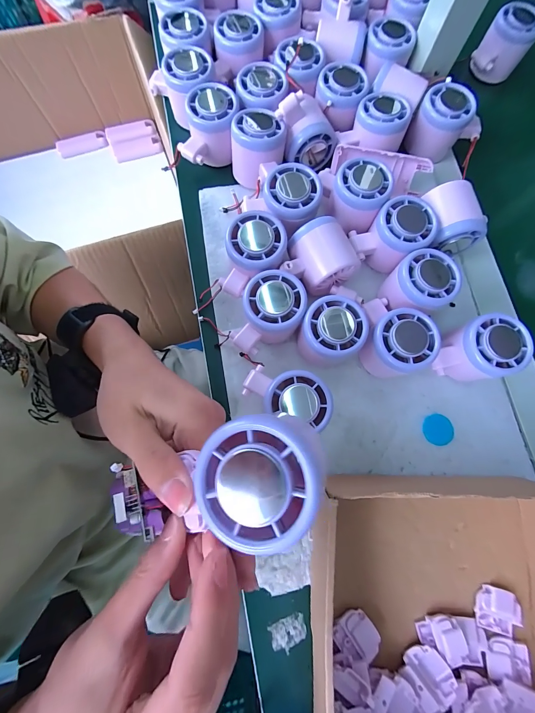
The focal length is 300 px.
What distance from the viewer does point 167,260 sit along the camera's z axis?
1.513 feet

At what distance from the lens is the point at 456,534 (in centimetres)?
27.3

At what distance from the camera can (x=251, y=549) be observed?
0.123 m

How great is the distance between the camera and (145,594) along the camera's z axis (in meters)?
0.149

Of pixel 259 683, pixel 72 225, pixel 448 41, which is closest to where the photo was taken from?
pixel 259 683

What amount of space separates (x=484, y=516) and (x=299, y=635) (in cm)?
19.2

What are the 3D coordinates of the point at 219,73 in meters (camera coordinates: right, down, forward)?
(-0.056, -0.327, 0.350)

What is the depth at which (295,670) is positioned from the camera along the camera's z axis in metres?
0.255

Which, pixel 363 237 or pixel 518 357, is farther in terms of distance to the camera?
pixel 363 237

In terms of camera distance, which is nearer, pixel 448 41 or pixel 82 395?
pixel 82 395

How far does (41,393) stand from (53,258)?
0.133 m

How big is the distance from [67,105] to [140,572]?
0.847 m

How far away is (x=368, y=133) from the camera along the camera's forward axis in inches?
12.69

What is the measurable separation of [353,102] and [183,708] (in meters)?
0.465

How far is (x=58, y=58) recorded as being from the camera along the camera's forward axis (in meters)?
0.550

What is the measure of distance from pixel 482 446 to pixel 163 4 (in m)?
0.587

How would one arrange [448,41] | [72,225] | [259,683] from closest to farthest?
1. [259,683]
2. [448,41]
3. [72,225]

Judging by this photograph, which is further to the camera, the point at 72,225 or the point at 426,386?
the point at 72,225

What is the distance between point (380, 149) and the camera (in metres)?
0.320

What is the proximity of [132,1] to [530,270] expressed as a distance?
1082 millimetres

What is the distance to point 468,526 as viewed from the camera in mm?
272

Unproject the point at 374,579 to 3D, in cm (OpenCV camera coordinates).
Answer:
(9.4, 19.5, 26.5)

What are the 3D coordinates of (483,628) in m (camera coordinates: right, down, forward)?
(0.184, 0.231, 0.258)
